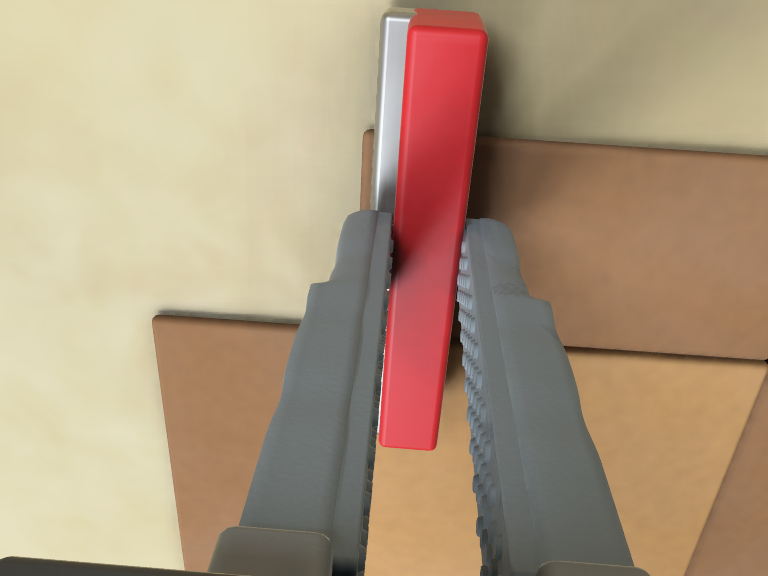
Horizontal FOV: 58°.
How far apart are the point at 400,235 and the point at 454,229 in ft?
0.040

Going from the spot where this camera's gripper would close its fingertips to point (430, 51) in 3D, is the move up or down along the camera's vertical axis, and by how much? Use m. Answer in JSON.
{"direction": "up", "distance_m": 0.036}

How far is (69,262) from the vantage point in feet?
0.655

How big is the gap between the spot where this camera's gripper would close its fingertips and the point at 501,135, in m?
0.035

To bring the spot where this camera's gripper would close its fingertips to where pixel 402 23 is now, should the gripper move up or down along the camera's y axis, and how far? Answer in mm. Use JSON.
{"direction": "up", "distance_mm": 46}

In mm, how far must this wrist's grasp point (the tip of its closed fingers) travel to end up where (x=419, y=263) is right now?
9

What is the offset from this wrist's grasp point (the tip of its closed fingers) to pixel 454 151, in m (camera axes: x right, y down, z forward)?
(0.005, -0.019, -0.021)

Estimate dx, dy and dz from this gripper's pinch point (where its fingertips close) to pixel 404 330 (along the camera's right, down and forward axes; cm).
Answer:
(-0.5, 2.0, 0.2)

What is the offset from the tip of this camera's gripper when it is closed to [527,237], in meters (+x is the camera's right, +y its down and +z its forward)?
(0.028, -0.003, 0.017)

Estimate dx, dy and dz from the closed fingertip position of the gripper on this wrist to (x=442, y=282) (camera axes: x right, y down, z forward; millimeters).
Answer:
(4, 9, -5)

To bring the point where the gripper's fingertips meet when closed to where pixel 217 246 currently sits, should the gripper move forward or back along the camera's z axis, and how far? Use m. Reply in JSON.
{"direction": "forward", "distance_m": 0.027}

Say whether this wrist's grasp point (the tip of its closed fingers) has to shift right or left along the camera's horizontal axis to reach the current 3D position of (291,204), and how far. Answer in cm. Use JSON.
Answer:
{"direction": "left", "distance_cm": 3.5}

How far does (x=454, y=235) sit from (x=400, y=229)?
1.2 centimetres

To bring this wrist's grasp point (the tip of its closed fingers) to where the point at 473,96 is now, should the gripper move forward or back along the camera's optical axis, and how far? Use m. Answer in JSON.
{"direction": "back", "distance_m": 0.027}

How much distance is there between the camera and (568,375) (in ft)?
0.357

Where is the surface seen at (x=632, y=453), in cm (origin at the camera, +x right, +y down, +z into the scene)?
(7.8, 5.2, 21.7)

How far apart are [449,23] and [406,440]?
0.106 m

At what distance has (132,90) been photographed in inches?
6.84

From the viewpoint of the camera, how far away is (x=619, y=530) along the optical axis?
0.082 metres

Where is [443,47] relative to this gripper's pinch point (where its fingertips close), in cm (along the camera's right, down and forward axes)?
(0.2, -3.7, -3.2)
